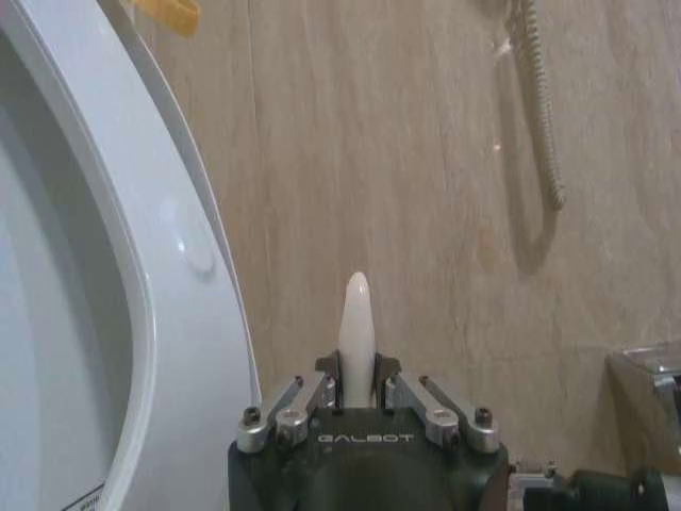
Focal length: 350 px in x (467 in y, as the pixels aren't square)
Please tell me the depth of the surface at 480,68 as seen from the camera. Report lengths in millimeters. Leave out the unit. 518
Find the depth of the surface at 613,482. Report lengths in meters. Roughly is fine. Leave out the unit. 0.32
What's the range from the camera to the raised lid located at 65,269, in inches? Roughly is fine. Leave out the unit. 7
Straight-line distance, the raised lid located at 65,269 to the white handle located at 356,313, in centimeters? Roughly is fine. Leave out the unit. 16
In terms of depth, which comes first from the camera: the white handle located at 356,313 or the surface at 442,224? white handle located at 356,313
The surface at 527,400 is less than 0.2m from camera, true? no
